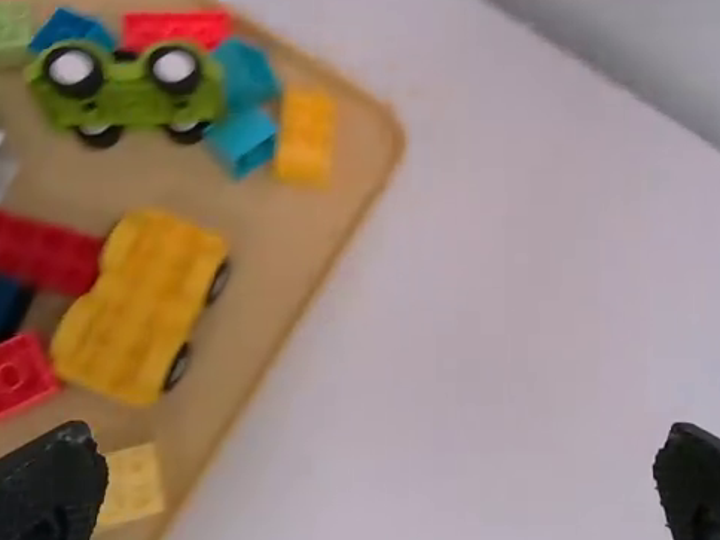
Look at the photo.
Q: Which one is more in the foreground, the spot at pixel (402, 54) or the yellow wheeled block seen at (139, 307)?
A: yellow wheeled block seen at (139, 307)
